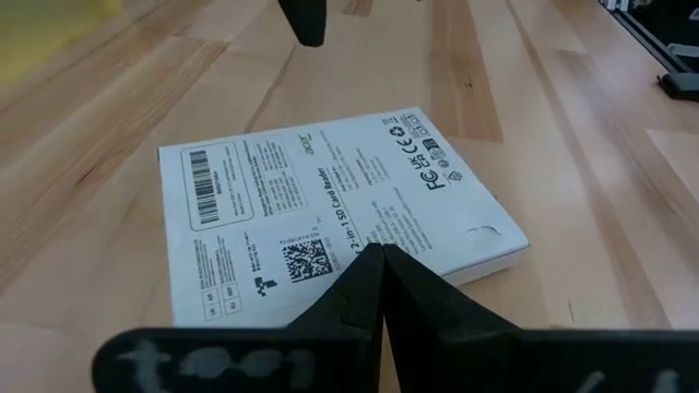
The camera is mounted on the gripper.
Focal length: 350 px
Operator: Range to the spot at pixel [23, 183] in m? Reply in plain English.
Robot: From the lens, the spot at pixel [23, 183] is about 0.159 metres away.
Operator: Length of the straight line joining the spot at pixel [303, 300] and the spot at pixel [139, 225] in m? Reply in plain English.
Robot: A straight line from the spot at pixel [303, 300] to the spot at pixel [139, 225] would be 0.091 metres long.
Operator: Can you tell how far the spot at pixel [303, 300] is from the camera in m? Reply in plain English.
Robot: The camera sees the spot at pixel [303, 300] at a depth of 0.104 metres.
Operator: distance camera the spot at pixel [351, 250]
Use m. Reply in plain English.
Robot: The camera sees the spot at pixel [351, 250] at a depth of 0.117 metres.
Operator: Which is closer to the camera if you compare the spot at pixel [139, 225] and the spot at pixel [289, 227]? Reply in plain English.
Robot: Of the spot at pixel [139, 225] and the spot at pixel [289, 227], the lower depth value goes to the spot at pixel [289, 227].
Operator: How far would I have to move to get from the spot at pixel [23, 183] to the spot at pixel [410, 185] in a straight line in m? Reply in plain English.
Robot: The direct distance between the spot at pixel [23, 183] and the spot at pixel [410, 185] works out to 0.174 metres.
